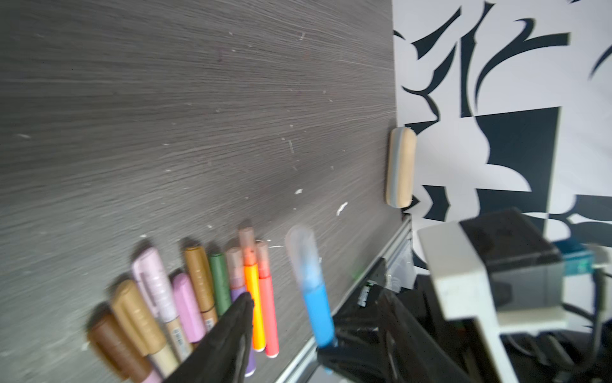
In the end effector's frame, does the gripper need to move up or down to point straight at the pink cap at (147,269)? To aim directly at the pink cap at (147,269), the end effector must shift, in its own frame, down.
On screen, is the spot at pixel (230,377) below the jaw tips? Yes.
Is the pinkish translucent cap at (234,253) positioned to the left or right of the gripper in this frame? Going by the photo, left.
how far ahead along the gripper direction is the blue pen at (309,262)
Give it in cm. Roughly 2.8 centimeters ahead of the tips.
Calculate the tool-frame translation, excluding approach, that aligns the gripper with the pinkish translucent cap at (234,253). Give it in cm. You'd move 7.6 centimeters to the left and 6.5 centimeters down.
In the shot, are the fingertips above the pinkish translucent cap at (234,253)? No.
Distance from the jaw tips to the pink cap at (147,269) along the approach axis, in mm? The pink cap at (147,269) is 55 millimeters ahead.
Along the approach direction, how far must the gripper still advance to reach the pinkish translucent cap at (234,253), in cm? Around 10.0 centimeters forward.
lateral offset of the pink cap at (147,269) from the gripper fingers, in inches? Best guess: 4.8 inches to the left.
